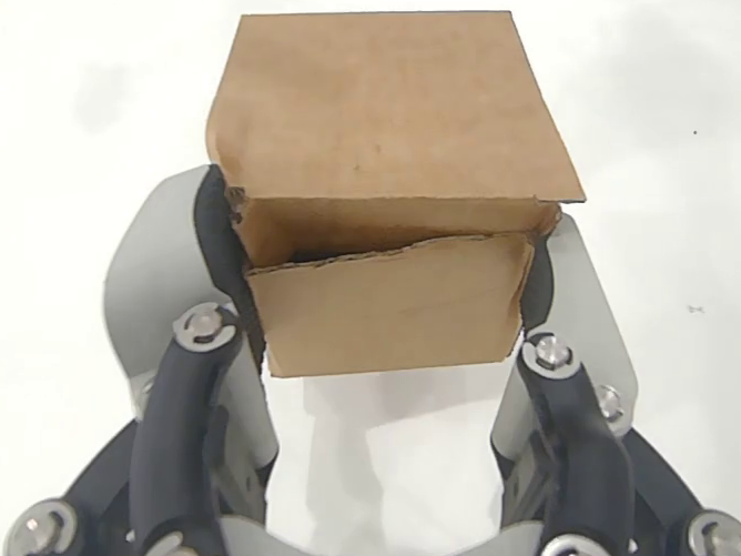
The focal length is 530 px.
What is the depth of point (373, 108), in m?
0.124
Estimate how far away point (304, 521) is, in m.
0.194
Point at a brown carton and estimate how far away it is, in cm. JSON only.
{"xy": [394, 161], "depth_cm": 11.1}
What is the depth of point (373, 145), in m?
0.115
